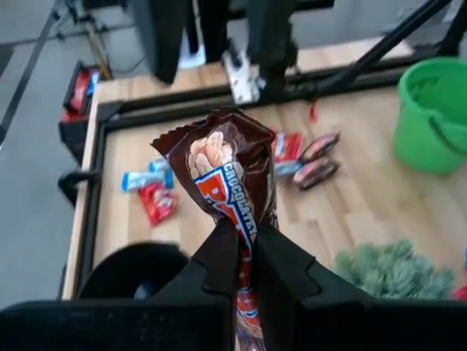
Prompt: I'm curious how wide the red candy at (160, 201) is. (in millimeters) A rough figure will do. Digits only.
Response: 53

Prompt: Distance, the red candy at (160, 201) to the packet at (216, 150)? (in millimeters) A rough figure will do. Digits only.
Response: 449

